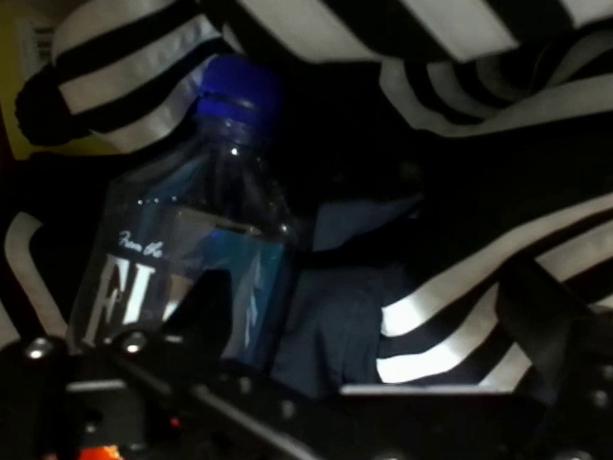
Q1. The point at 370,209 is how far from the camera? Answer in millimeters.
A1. Its depth is about 190 millimeters.

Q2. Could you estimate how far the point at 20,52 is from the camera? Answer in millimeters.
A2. 200 millimeters.

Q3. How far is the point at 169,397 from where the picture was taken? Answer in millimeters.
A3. Depth: 102 millimeters.

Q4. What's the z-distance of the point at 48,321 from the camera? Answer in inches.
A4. 7.4 inches from the camera.

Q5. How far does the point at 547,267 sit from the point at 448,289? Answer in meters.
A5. Best guess: 0.029 meters.

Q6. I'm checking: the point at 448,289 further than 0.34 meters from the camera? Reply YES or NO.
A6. NO.

